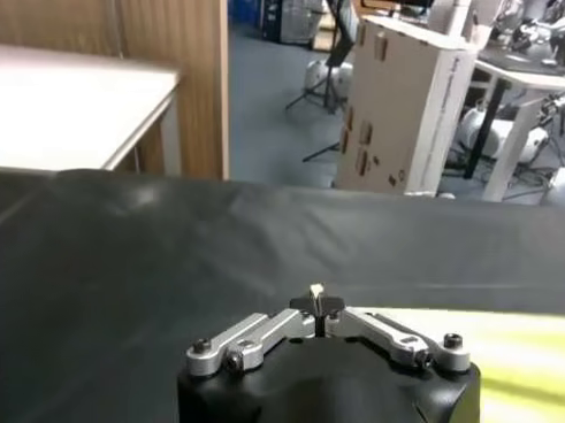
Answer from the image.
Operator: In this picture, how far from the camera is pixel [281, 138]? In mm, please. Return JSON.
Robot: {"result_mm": 2936}
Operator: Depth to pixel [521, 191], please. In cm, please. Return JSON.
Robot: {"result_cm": 234.8}
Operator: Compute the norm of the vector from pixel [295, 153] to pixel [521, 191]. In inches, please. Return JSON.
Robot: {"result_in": 60.0}
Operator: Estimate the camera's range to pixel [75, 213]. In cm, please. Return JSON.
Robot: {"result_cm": 43.9}
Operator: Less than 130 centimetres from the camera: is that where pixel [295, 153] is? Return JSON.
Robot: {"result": false}
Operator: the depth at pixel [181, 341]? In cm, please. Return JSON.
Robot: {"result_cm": 29.7}
